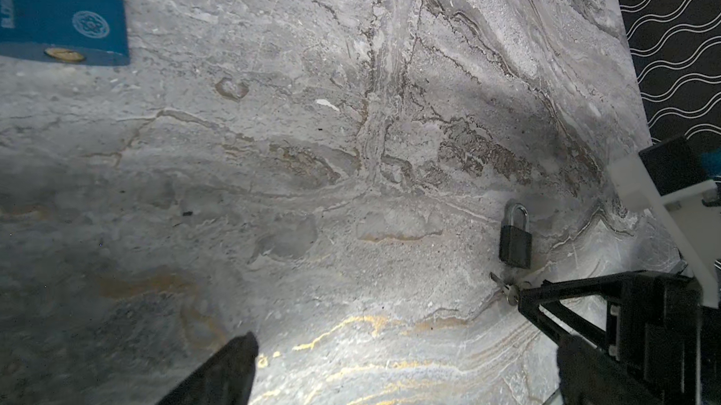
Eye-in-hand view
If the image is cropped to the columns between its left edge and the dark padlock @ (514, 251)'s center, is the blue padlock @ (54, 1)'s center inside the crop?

yes

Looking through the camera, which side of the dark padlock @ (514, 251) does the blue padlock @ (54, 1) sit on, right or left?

left

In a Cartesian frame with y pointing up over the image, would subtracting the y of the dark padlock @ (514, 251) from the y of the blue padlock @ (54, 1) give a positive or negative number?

positive

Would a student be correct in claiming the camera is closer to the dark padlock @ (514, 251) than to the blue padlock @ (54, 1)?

no

